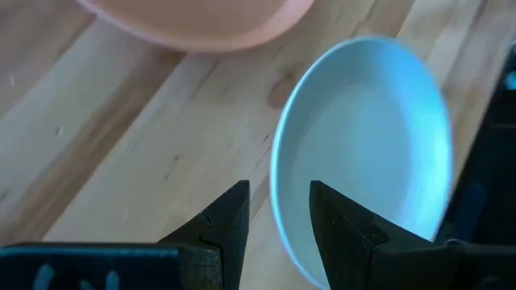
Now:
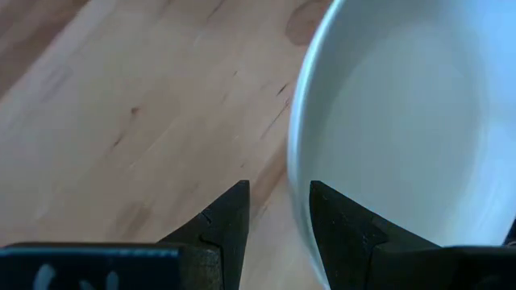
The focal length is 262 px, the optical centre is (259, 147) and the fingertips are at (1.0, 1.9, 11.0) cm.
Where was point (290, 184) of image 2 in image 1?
[271, 205]
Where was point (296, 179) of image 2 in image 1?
[275, 201]
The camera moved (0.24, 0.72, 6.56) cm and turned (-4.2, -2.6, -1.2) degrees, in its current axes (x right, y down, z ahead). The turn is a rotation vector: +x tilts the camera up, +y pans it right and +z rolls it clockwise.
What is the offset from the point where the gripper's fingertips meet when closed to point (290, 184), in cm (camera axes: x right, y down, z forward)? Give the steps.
In image 1: (271, 205)
Lens distortion: small
With the camera's turn undone = (271, 205) rotated by (4.2, 2.6, 1.2) degrees = (282, 186)
Disparity in x = 282 - 290 = -8 px, too small to triangulate
Depth by eye ≈ 11.4 cm
Right of the camera = (x - centre x) · depth / focal length = (290 - 259) · 11.4 / 262 = 1.3 cm
Down from the camera = (y - centre y) · depth / focal length = (184 - 147) · 11.4 / 262 = 1.6 cm
Offset = (right, down, depth) - fingertips = (1.3, 1.6, 11.4) - (1.0, 1.9, 11.0) = (0.3, -0.3, 0.4) cm
If I closed now, would that point be between the fingertips? maybe
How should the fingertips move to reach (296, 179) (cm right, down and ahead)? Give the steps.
In image 1: (275, 201)
Lens distortion: small
With the camera's turn undone = (275, 201) rotated by (4.2, 2.6, 1.2) degrees = (286, 182)
Disparity in x = 286 - 296 = -10 px
Pixels from centre = 286 - 259 = 27 px
Depth = (focal length · move right - pixels from centre · move ahead) / disparity = (262 · 0.24 - 27 · 6.56) / (-10) = (62.88 - 177.12) / (-10) = -114.24 / (-10) = 11.4 cm
Right of the camera = (x - centre x) · depth / focal length = (296 - 259) · 11.4 / 262 = 1.6 cm
Down from the camera = (y - centre y) · depth / focal length = (179 - 147) · 11.4 / 262 = 1.4 cm
Offset = (right, down, depth) - fingertips = (1.6, 1.4, 11.4) - (1.0, 1.9, 11.0) = (0.6, -0.5, 0.4) cm
If I closed now, would that point be between the fingertips? maybe
